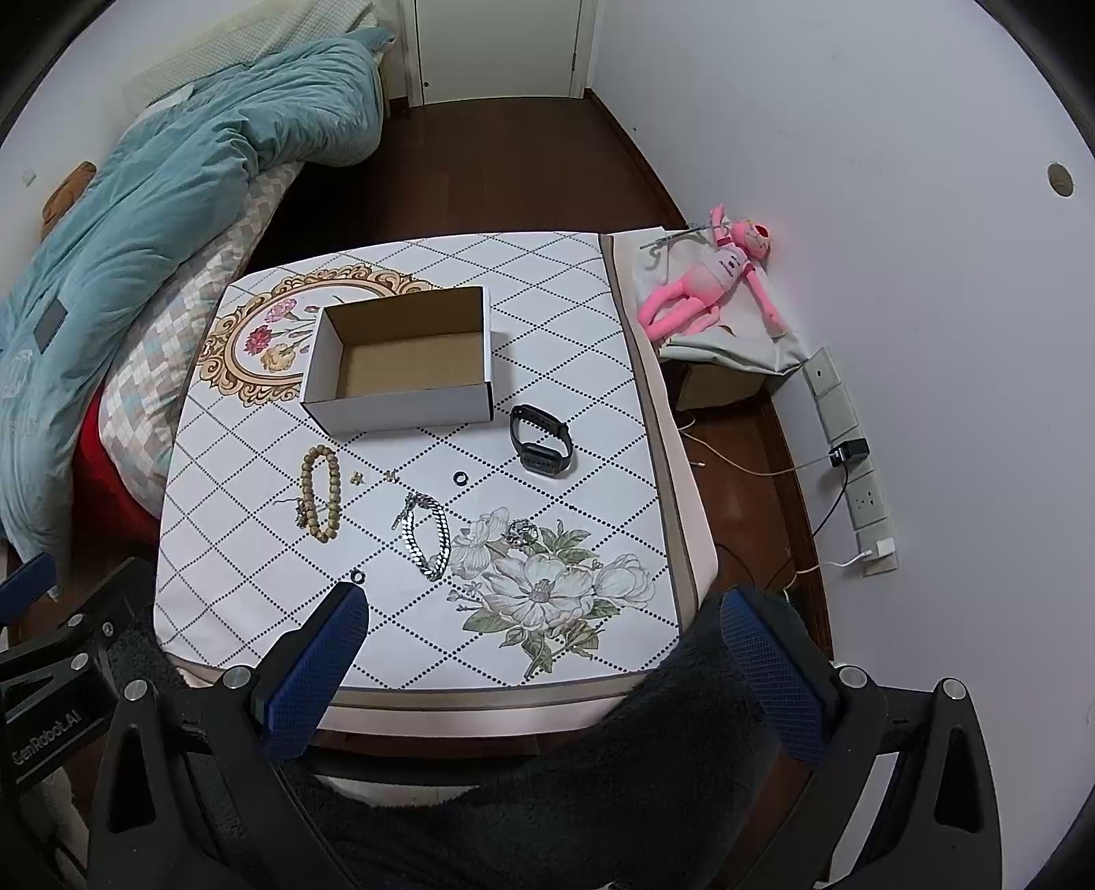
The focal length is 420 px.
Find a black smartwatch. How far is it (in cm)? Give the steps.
Location: (538, 459)
Opposite edges: (541, 410), (541, 474)
Apparent size = 474 - 410 = 64 px
Actual size ≈ 6.2 cm
Distance from the camera = focal length · actual size / apparent size = 420 · 6.2 / 64 = 40.7 cm
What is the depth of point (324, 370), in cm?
38.0
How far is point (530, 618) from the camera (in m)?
0.35
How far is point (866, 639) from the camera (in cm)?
57.3
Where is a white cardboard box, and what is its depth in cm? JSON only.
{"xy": [404, 359], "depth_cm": 43.2}
